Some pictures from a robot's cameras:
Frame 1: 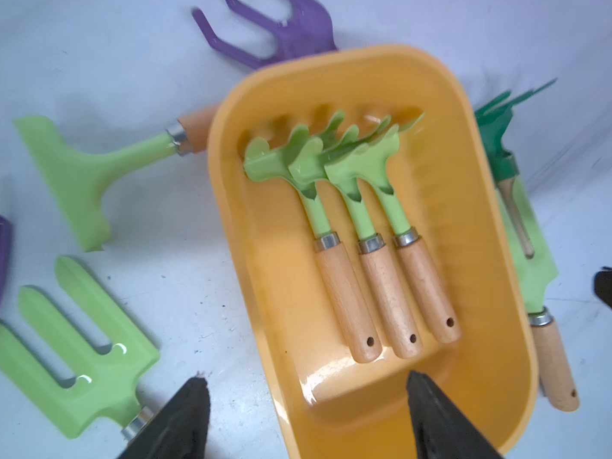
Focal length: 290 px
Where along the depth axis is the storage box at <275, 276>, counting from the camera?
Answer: approx. 20.9 centimetres
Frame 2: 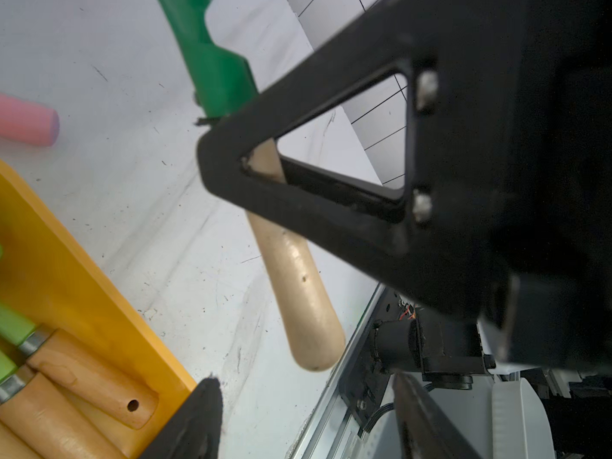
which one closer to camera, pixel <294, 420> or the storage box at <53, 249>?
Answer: the storage box at <53, 249>
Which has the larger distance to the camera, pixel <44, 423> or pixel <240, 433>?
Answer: pixel <240, 433>
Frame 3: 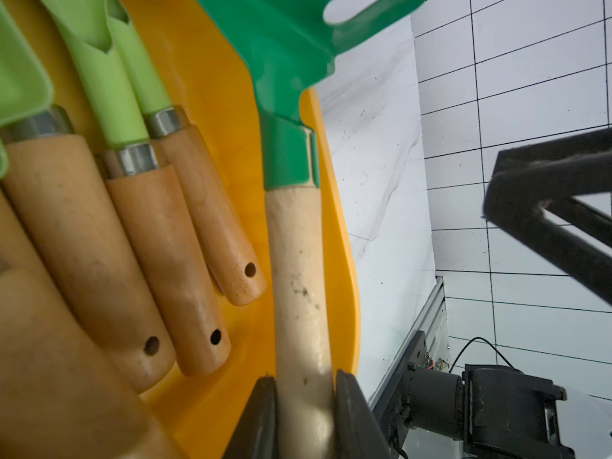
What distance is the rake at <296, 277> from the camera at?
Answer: approx. 7.4 centimetres
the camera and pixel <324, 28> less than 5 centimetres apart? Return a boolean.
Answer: false
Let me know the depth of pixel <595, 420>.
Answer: approx. 26.8 centimetres
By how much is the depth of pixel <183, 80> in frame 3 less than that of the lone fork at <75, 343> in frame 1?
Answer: 5.2 centimetres
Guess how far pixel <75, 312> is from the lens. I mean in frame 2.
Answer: approx. 17.9 centimetres
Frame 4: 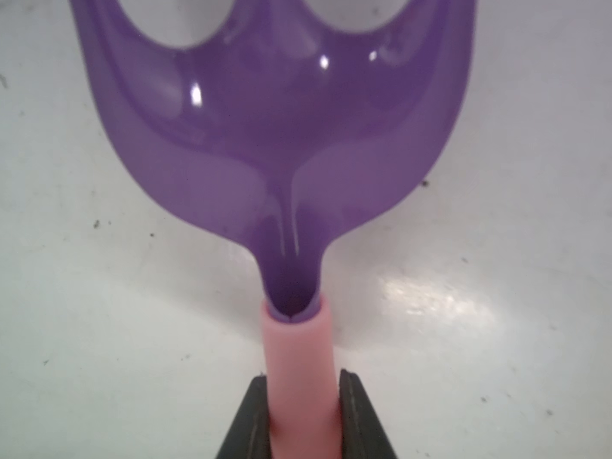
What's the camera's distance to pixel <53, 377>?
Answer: approx. 12.8 centimetres
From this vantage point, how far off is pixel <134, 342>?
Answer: approx. 11.6 centimetres
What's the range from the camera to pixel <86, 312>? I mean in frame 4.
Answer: approx. 11.1 centimetres
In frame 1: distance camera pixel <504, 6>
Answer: approx. 26.2 centimetres
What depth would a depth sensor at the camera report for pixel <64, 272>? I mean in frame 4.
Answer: approx. 10.4 centimetres
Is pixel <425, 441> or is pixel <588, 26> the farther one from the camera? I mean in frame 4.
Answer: pixel <425, 441>
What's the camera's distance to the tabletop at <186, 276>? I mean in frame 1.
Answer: approx. 19.8 centimetres
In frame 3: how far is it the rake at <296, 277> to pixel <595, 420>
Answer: approx. 35.4 centimetres
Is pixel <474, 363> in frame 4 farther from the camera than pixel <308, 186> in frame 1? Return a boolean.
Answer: false
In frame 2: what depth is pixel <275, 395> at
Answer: approx. 29.9 centimetres
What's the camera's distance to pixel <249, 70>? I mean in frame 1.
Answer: approx. 20.8 centimetres
